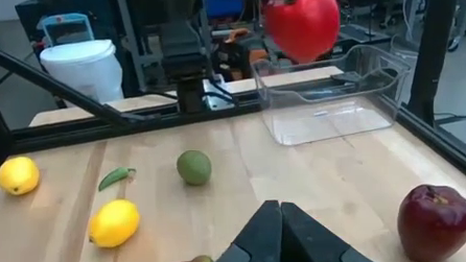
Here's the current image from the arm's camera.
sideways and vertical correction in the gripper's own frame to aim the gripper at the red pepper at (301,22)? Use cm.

The in-plane displacement from the gripper axis to the red pepper at (301,22) amounts to 4.0 cm right and 6.1 cm up.

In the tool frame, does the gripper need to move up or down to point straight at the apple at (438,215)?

For pointing at the apple at (438,215), the required vertical shift in the gripper's own frame is down.

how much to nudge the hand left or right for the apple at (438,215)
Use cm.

In the left-right direction, the apple at (438,215) is displaced from the claw by 17.0 cm right.

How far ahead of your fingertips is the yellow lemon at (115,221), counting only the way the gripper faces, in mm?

Counting only the direction the gripper points, the yellow lemon at (115,221) is ahead of the jaw tips by 254 mm.

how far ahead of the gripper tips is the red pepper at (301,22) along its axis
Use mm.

In the pointing direction, the distance still to close between the jaws and the red pepper at (301,22) is 282 mm.

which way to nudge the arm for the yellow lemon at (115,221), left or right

In this image, the yellow lemon at (115,221) sits on the gripper's left.

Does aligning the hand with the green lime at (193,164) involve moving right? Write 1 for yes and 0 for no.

0

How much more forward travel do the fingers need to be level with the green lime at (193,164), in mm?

Along the gripper's pointing direction, the green lime at (193,164) lies ahead of the fingertips by 367 mm.

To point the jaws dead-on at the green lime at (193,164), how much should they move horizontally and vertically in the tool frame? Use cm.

The sideways and vertical offset from the gripper's axis to the green lime at (193,164) is 9.7 cm left and 13.2 cm down.

